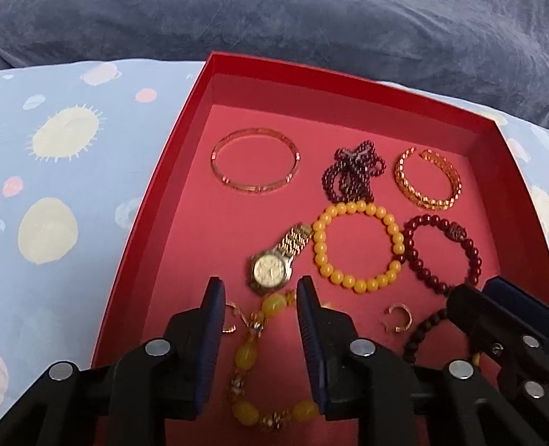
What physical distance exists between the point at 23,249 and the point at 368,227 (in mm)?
224

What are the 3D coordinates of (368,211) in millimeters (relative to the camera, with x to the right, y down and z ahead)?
(62, -7, 211)

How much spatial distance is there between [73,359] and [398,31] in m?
0.791

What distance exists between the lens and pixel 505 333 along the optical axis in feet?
0.310

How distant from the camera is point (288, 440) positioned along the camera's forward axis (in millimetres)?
136

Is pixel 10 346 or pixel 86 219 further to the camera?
pixel 86 219

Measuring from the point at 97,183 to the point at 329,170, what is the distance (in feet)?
0.523

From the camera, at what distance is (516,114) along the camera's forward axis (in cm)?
75.8

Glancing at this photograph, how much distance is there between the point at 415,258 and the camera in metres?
0.195

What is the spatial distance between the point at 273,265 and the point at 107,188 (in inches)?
4.75

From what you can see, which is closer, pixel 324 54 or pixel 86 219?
pixel 86 219

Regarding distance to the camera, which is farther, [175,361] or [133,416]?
[175,361]

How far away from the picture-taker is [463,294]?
123 millimetres

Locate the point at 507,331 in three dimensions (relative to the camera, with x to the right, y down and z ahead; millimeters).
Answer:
(87, 42, 95)

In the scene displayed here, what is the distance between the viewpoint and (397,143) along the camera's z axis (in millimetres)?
255

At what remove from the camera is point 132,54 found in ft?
1.963

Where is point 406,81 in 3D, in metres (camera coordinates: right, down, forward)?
(0.321, -0.333, 0.694)

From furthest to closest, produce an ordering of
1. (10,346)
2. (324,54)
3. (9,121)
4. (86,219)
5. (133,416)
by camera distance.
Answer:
1. (324,54)
2. (9,121)
3. (86,219)
4. (10,346)
5. (133,416)

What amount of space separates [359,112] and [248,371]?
0.653 feet

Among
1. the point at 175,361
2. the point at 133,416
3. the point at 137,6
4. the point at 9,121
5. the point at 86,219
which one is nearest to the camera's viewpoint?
the point at 133,416

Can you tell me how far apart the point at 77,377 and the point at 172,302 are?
100 millimetres

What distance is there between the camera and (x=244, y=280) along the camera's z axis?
17.8cm

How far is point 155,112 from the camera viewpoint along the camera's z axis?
9.43 inches
